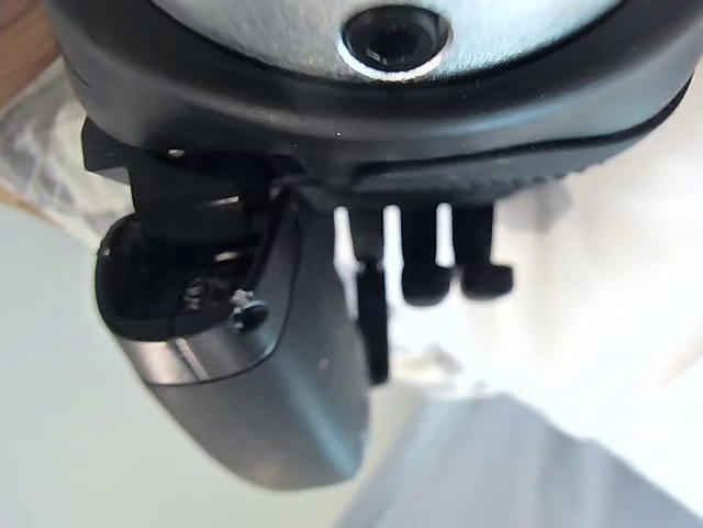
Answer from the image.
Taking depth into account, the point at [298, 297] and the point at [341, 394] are 1.1 inches apart.
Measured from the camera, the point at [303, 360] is 2.5 inches away.
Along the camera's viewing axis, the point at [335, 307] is 3.0 inches out.
